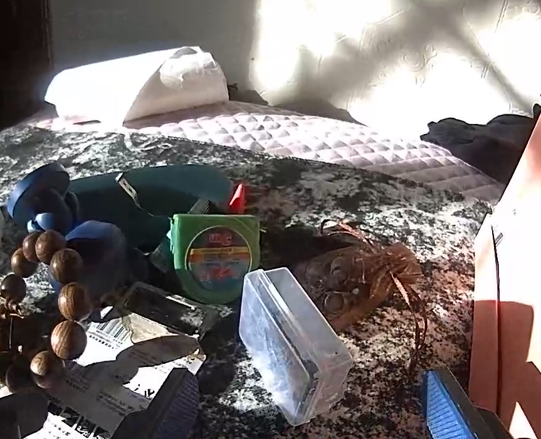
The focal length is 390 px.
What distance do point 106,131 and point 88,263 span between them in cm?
27.4

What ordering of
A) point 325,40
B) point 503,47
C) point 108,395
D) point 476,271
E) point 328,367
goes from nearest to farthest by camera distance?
1. point 328,367
2. point 108,395
3. point 476,271
4. point 503,47
5. point 325,40

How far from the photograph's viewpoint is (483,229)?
0.925 feet

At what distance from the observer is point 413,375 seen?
0.200 meters

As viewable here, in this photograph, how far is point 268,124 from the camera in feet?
1.519

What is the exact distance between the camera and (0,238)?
27.3 cm

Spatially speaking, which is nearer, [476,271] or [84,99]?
[476,271]

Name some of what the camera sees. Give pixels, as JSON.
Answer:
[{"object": "clear rectangular case", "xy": [291, 345]}, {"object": "bracelet", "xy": [43, 307]}]

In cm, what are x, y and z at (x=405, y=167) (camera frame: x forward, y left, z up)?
(39.6, -14.4, 5.9)

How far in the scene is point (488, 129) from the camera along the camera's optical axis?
1.510ft

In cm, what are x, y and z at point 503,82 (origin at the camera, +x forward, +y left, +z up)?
(45.6, -32.3, 21.1)

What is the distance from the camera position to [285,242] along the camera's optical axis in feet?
0.936

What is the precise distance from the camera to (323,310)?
0.751 feet

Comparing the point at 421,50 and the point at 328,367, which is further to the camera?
the point at 421,50

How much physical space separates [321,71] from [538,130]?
1.278ft

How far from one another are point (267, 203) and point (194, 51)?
26.6 cm

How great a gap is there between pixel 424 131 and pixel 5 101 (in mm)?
875

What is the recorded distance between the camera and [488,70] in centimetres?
45.7
